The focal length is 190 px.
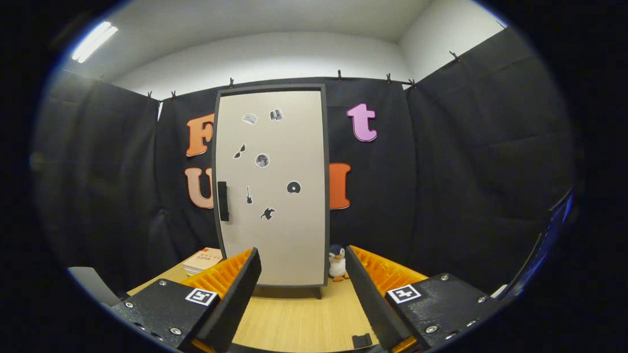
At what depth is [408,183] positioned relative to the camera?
43.82 inches

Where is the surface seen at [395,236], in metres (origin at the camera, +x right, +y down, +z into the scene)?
(0.553, 0.458, 1.115)

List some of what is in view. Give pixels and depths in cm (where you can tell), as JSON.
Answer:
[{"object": "shoe cabinet", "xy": [272, 188], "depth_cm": 46.6}, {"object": "light wooden table", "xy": [296, 319]}, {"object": "small penguin toy", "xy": [337, 263]}, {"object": "dark vertical handle", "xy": [223, 201], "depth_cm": 45.2}]

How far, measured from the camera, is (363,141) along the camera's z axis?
110.7 cm

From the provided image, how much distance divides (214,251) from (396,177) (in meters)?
1.157

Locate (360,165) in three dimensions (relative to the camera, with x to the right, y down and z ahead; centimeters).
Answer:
(28.6, -7.6, 111.3)

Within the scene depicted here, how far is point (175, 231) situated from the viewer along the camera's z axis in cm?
100.7

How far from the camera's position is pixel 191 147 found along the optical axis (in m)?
1.025

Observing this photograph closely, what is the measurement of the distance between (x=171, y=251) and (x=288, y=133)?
1282 mm

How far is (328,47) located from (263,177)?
1.559 meters

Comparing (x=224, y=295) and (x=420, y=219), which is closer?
(x=224, y=295)

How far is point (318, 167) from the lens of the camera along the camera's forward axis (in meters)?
0.470

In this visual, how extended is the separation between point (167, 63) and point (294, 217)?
2204mm

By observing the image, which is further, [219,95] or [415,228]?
[415,228]

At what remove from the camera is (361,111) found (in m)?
1.099

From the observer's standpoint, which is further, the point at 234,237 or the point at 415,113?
the point at 415,113

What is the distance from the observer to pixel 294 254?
0.475 metres

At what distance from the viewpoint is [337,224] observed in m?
1.120
